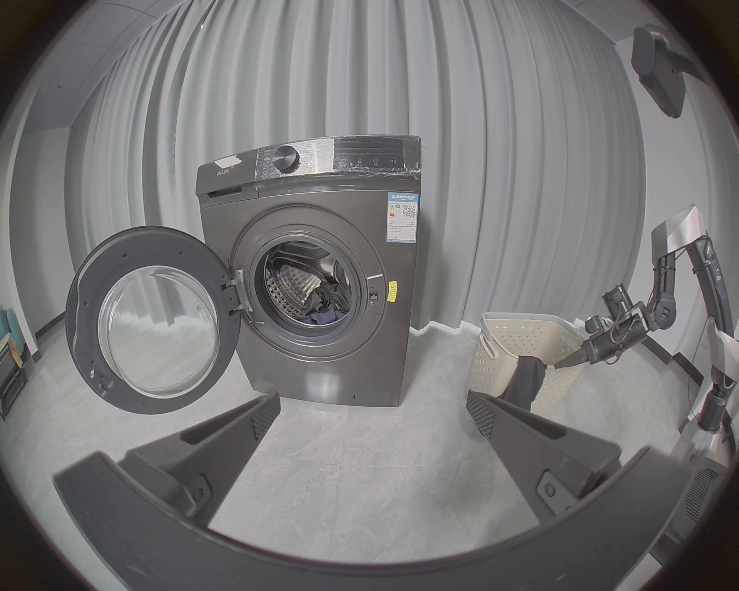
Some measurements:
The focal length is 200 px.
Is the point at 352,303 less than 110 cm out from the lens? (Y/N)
Y
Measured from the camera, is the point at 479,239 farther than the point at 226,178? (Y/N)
Y
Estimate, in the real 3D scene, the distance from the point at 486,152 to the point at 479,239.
46.9 cm
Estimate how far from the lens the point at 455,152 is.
82.8 cm
